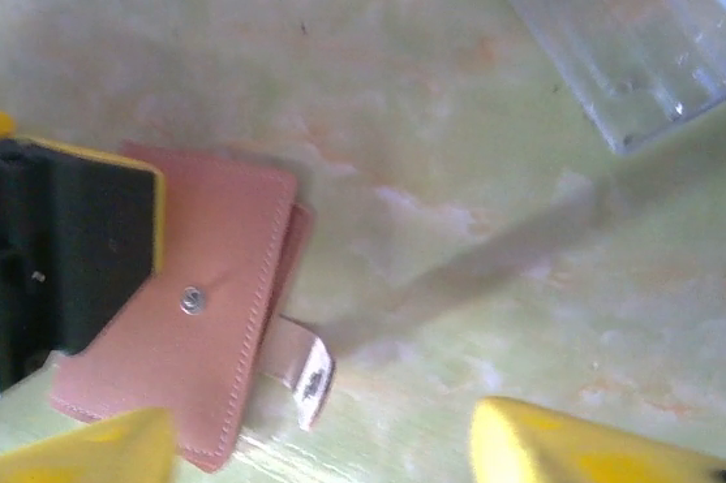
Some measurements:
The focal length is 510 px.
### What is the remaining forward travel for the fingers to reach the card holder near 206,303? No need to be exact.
0.09 meters

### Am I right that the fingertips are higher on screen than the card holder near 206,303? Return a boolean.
false

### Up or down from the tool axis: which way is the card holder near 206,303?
down

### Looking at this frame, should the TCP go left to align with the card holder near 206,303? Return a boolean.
true

